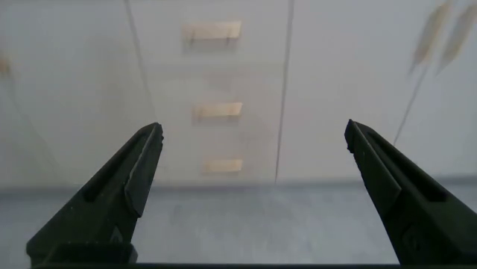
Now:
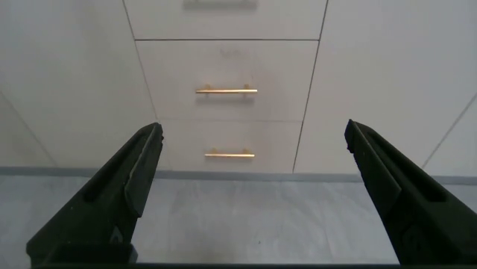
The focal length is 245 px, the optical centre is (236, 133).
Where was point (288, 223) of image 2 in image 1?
[274, 225]
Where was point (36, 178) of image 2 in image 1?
[41, 199]
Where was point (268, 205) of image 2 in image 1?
[256, 212]
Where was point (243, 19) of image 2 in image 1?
[228, 54]
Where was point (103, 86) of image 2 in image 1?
[116, 109]
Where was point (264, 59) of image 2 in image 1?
[245, 84]
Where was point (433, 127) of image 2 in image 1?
[385, 135]
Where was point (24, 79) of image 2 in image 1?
[50, 105]
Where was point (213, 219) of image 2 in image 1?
[208, 226]
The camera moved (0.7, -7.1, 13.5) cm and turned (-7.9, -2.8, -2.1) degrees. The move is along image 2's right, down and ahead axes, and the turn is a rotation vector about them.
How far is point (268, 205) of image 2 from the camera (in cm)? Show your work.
In image 1: (256, 212)
Lens distortion: small
Corrected for the turn = (256, 212) rotated by (7.9, 2.8, 2.1) degrees = (265, 177)
Parallax in y = 177 - 205 = -28 px
Pixels from centre = 177 - 133 = 44 px
Depth = (focal length · move down - pixels from centre · move ahead) / parallax = (245 · (-7.1) - 44 · 13.5) / (-28) = (-1739.5 - 594) / (-28) = -2333.5 / (-28) = 83.3 cm
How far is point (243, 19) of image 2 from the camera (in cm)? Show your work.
In image 1: (228, 54)
Lens distortion: small
Corrected for the turn = (228, 54) rotated by (7.9, 2.8, 2.1) degrees = (244, 15)
Parallax in y = 15 - 19 = -4 px, too small to triangulate
Depth ≈ 48.1 cm
